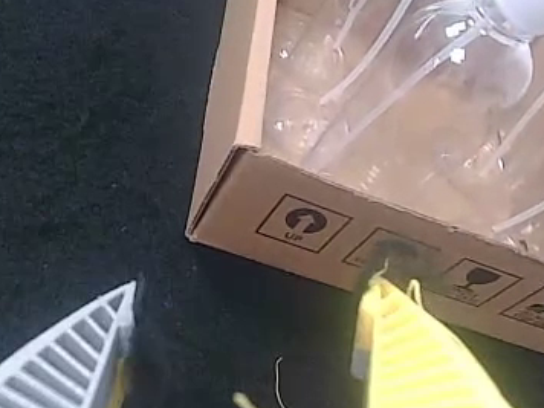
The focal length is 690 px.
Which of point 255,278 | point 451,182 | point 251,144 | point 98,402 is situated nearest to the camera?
point 98,402

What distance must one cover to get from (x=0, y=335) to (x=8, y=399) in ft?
0.323

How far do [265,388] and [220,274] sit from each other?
0.039 metres

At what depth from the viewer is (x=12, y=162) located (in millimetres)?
219

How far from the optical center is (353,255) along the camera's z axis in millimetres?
227

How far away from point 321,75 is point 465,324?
114mm

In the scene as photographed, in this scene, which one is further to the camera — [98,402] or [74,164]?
[74,164]

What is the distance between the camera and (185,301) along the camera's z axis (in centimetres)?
21.9

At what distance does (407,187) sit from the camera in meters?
0.291

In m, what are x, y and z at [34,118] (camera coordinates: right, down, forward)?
(-0.081, -0.029, 0.231)

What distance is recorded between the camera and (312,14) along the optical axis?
31.2 cm

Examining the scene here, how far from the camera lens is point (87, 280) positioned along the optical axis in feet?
0.682

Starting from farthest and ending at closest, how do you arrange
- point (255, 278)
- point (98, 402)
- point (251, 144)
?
point (255, 278) → point (251, 144) → point (98, 402)

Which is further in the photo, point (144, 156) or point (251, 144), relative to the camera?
point (144, 156)

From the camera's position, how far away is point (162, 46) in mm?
277

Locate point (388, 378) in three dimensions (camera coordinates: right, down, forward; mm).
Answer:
(17, 26, 108)

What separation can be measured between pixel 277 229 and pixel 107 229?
0.054 metres

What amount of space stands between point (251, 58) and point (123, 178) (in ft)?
0.198

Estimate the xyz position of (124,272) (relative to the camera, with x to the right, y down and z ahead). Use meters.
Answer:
(-0.046, 0.021, 0.215)

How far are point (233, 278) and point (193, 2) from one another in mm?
135

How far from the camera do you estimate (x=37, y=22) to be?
0.839 feet

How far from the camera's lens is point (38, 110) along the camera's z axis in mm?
234

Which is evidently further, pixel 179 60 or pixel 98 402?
pixel 179 60
